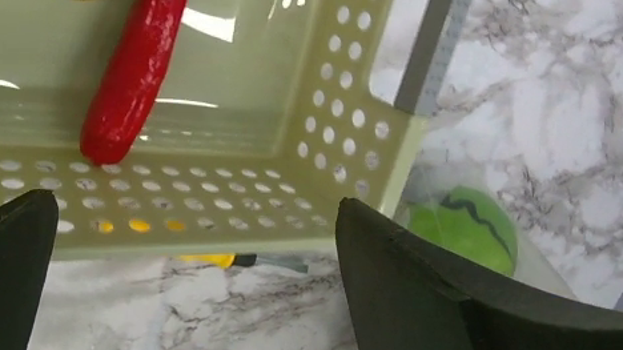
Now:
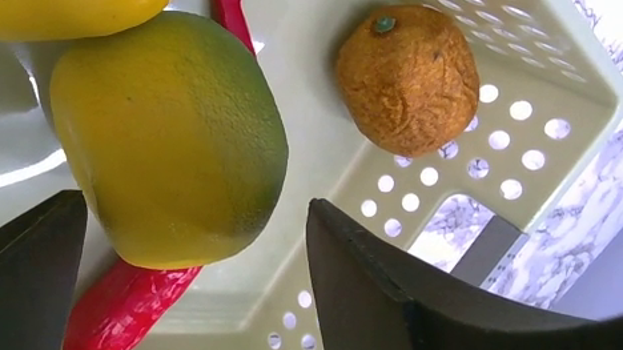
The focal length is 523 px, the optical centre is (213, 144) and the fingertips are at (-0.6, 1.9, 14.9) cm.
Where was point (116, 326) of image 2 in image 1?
[131, 99]
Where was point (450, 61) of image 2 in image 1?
out of view
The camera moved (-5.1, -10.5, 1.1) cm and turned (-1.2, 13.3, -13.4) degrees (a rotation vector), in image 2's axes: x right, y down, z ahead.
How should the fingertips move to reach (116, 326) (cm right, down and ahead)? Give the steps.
In image 1: (131, 99)
Lens distortion: small
With the camera's turn undone = (131, 99) rotated by (1.2, -13.3, 13.4) degrees = (16, 51)
Disparity in y = 51 − 326 = -275 px
Pixels from centre = 51 − 144 = -93 px
Depth = (focal length × move down − pixels from centre × move ahead) / disparity = (523 × (-10.5) − (-93) × 1.1) / (-275) = (-5491.5 − (-102.3)) / (-275) = -5389.2 / (-275) = 19.6 cm
Right of the camera = (x − centre x) × depth / focal length = (116 − 213) × 19.6 / 523 = -3.6 cm
Down from the camera = (y − centre y) × depth / focal length = (326 − 144) × 19.6 / 523 = 6.8 cm
From the fingertips = (right, down, depth) − fingertips = (-3.6, 6.8, 19.6) − (-0.6, 1.9, 14.9) = (-3.0, 4.9, 4.7) cm
Between the fingers? no
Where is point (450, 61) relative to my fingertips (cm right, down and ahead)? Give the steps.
In image 1: out of view, so can't triangulate
Depth by eye ≈ 19.2 cm
Right of the camera = (x − centre x) × depth / focal length = (450 − 213) × 19.2 / 523 = 8.7 cm
Down from the camera = (y − centre y) × depth / focal length = (61 − 144) × 19.2 / 523 = -3.0 cm
From the fingertips = (right, down, depth) − fingertips = (8.7, -3.0, 19.2) − (-0.6, 1.9, 14.9) = (9.3, -4.9, 4.3) cm
Between the fingers? no
